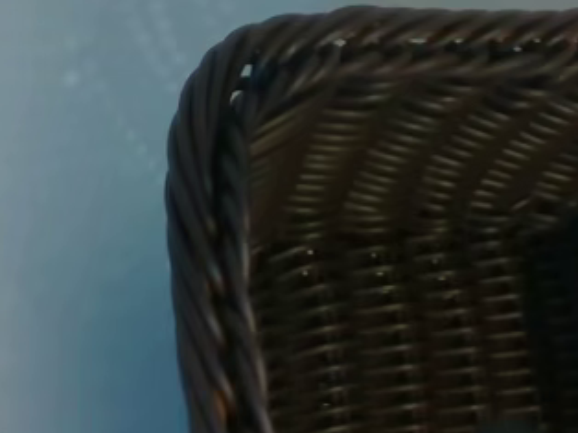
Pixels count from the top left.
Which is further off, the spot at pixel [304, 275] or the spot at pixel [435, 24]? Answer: the spot at pixel [304, 275]
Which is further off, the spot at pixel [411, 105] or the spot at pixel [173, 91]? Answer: the spot at pixel [173, 91]
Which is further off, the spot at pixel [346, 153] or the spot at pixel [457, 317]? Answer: the spot at pixel [457, 317]
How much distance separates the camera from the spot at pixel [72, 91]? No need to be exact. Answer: ~25 cm
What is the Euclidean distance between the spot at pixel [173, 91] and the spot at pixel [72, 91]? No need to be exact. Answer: ~3 cm
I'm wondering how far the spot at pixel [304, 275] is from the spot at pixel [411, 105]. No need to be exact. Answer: ~6 cm
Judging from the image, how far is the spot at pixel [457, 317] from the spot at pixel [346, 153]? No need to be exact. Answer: ~7 cm
